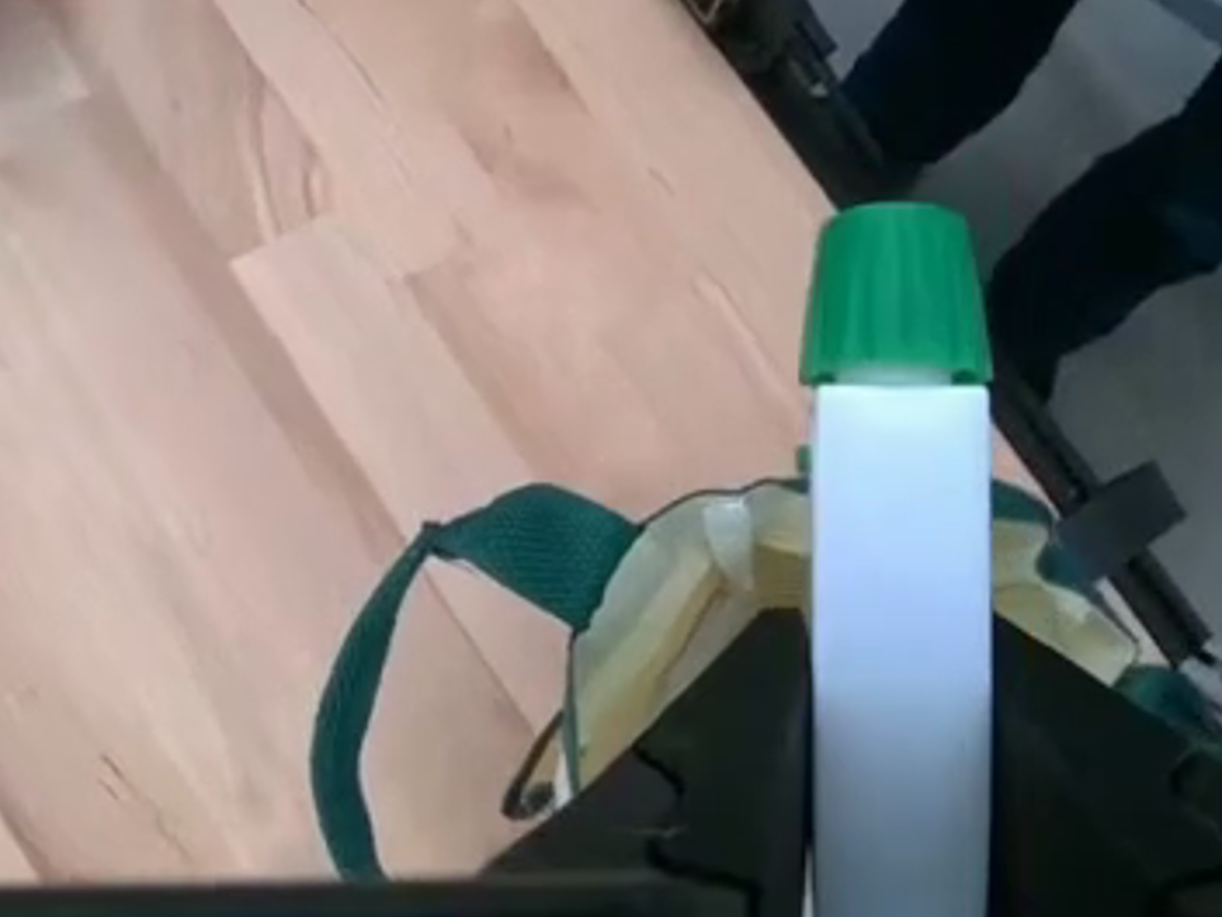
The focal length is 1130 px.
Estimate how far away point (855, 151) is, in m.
0.436
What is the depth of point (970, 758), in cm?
8.6
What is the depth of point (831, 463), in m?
0.085
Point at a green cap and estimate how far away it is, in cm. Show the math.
Pixel: (897, 314)
Opposite edges: (810, 293), (980, 293)
Size in the image = 980 - 810 = 170 px
Physical size ≈ 1.4 cm
Distance = focal length * physical size / size in the image = 1130 * 1.4 / 170 = 9.3 cm
